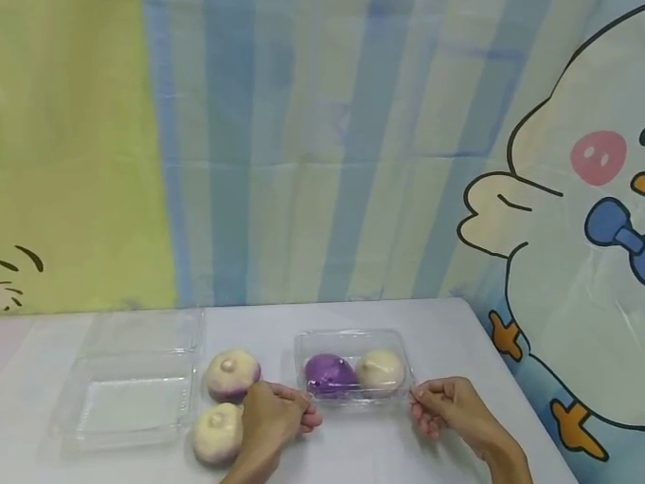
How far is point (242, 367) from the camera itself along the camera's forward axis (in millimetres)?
640

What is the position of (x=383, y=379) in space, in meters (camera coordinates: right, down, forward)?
(0.088, 0.220, 0.659)

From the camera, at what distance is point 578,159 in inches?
26.06

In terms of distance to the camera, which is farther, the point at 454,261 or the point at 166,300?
the point at 454,261

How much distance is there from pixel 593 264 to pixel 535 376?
0.798 feet

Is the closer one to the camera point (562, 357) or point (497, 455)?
point (497, 455)

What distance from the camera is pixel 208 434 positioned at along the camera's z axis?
56.3cm

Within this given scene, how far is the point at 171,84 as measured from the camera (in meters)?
0.50

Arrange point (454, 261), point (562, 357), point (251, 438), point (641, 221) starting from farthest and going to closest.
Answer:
point (454, 261), point (562, 357), point (641, 221), point (251, 438)

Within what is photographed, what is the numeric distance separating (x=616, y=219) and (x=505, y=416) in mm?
363

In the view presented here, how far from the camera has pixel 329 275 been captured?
792 mm

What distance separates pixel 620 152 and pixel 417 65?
310 mm

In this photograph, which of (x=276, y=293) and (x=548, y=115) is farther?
(x=276, y=293)

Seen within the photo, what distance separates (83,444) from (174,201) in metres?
0.36

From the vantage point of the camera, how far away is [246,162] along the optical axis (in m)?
0.59

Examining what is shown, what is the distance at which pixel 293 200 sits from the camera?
65.9 cm

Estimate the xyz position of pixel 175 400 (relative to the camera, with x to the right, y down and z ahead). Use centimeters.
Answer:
(-20.7, 24.7, 63.3)

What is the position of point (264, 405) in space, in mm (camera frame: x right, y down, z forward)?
(-70, 217, 542)

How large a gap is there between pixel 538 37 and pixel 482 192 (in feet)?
0.87

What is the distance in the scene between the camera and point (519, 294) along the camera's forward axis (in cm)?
79.9

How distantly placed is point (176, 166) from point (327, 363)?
379mm

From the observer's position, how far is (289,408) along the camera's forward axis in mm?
547

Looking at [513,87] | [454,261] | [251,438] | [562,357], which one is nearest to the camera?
[251,438]
